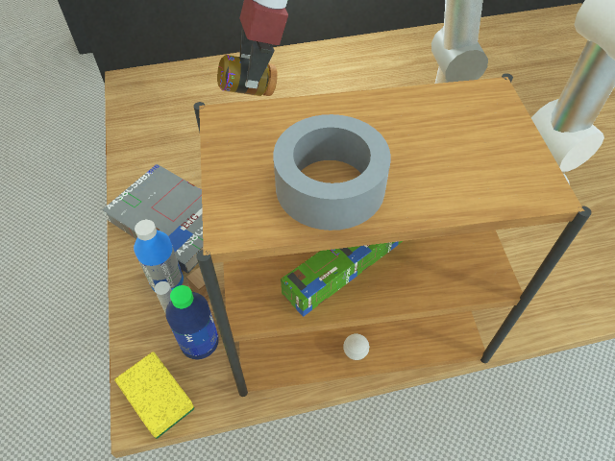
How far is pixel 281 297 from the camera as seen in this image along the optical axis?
0.69m

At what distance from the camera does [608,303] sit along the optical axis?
0.90 metres

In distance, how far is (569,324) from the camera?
87.8cm

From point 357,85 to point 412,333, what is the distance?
64.1 centimetres

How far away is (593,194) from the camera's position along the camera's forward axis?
1.04 m

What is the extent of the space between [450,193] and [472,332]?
38.3cm

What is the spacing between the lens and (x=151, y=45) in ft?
4.11

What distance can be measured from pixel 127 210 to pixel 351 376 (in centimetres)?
50.8

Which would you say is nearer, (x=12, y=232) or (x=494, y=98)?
(x=494, y=98)

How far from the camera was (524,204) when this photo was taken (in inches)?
21.33

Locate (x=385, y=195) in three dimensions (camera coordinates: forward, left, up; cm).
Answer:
(54.9, -8.1, 3.6)

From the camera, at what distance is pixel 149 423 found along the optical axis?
752mm

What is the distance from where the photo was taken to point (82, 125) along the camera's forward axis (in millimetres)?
2238

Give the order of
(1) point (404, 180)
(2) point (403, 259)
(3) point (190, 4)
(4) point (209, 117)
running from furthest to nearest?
1. (3) point (190, 4)
2. (2) point (403, 259)
3. (4) point (209, 117)
4. (1) point (404, 180)

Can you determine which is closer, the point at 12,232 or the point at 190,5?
the point at 190,5

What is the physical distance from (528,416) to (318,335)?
97.5 centimetres

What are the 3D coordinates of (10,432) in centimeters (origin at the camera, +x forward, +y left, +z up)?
(149.2, 83.8, -57.0)
